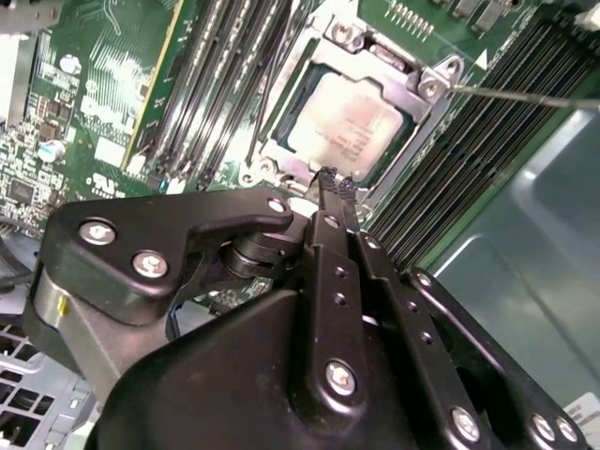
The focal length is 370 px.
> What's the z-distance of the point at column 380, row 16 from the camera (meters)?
About 0.154 meters
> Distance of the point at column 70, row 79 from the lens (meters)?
About 0.167 meters
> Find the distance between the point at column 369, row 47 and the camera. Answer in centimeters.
About 15.8 centimeters
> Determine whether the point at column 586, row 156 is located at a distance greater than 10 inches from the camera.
No
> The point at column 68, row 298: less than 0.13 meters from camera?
Yes
